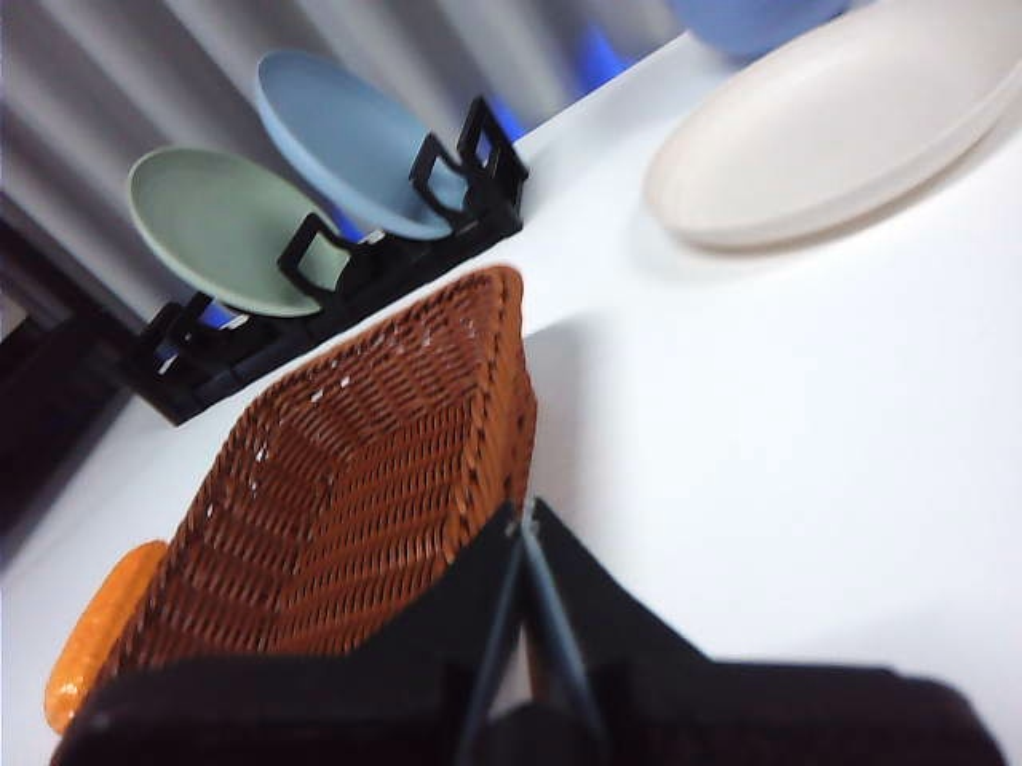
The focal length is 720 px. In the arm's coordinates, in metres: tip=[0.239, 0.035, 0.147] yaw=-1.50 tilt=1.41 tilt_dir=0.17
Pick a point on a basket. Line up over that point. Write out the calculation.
Basket: at (352, 495)
Going straight down, the gripper lands: below the picture
Error right in the picture ≈ -0.171 m
Error up in the picture ≈ 0.213 m
Picture right, in the arm's axes = (cos(yaw), sin(yaw)) = (cos(-1.50), sin(-1.50)) = (0.071, -0.997)
Picture up, in the arm's axes = (-sin(yaw), cos(yaw)) = (0.997, 0.071)
Move = error right × picture right + error up × picture up = -0.171 × (0.071, -0.997) + 0.213 × (0.997, 0.071) = (0.200, 0.186) m
Goal = tip + move = (0.239, 0.035) + (0.200, 0.186) = (0.439, 0.221) m
Distance to move = √(0.200² + 0.186²) = 0.273 m
Already lined up (within 0.02 m)? 0.273 ≥ 0.02, so no
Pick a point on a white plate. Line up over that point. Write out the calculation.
White plate: at (831, 118)
Going straight down, the gripper lands: below the picture
Error right in the picture ≈ 0.149 m
Error up in the picture ≈ 0.345 m
Picture right, in the arm's axes = (cos(yaw), sin(yaw)) = (cos(-1.50), sin(-1.50)) = (0.071, -0.997)
Picture up, in the arm's axes = (-sin(yaw), cos(yaw)) = (0.997, 0.071)
Move = error right × picture right + error up × picture up = 0.149 × (0.071, -0.997) + 0.345 × (0.997, 0.071) = (0.355, -0.124) m
Goal = tip + move = (0.239, 0.035) + (0.355, -0.124) = (0.594, -0.089) m
Distance to move = √(0.355² + (-0.124)²) = 0.376 m
Already lined up (within 0.02 m)? 0.376 ≥ 0.02, so no
